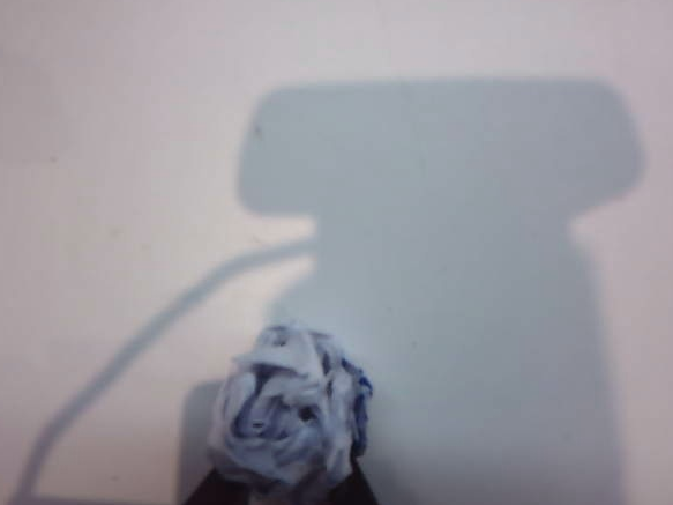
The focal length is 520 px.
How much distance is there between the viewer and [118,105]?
4.81 inches

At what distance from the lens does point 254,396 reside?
0.297 feet

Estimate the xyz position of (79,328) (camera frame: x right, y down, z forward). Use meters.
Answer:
(-0.060, 0.018, 0.124)

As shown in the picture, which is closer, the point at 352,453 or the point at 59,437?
the point at 352,453

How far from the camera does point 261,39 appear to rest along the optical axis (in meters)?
0.12

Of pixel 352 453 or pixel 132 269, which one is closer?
pixel 352 453

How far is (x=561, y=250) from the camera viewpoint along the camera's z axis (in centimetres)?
11.1

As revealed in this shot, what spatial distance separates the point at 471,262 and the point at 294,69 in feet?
0.19

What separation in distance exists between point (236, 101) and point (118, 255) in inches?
1.77

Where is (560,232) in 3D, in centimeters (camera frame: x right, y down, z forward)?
(4.7, -0.4, 11.1)

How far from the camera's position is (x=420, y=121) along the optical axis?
11.4 centimetres

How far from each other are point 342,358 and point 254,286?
0.084 ft

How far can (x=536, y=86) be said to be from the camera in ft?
0.36

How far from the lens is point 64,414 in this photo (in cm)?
12.5

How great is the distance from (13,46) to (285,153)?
0.07 m

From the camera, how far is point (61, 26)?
0.405ft

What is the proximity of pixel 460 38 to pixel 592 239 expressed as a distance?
0.05m

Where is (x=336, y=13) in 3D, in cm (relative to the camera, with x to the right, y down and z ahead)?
(0.0, -5.2, 11.6)

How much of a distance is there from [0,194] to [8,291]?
23 mm

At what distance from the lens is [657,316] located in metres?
0.11
